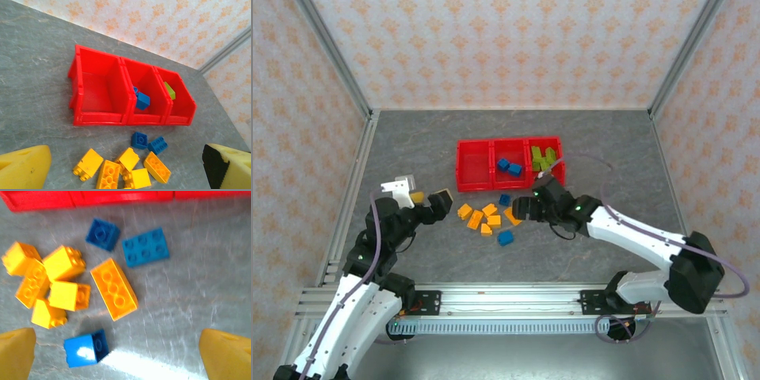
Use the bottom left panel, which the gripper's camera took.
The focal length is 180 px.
The blue brick at pixel (x=86, y=348), relative to the gripper: left side or right side?
Answer:
left
How far away is the orange brick at pixel (x=113, y=289) from the hand's fingertips? (Unit: cm) Leave out the unit.
Answer:
11.1
What is the forward (approach-axis) distance from the jaw tips to the blue brick at pixel (x=86, y=348)? (Unit: cm) Leave out the unit.
Answer:
6.9
Is the blue brick at pixel (x=86, y=348) higher or lower than the gripper's aim point in the wrist camera, and by what distance? (Unit: cm) Leave out the unit. Positive means down.
Answer:
+9.0
